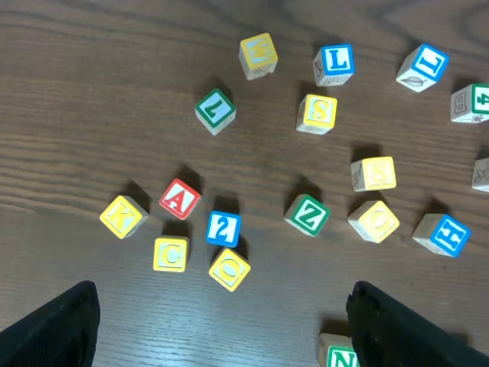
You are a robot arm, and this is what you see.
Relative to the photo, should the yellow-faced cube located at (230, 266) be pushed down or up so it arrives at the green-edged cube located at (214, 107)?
up
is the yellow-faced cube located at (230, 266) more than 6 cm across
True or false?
false
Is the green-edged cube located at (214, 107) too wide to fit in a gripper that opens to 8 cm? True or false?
false
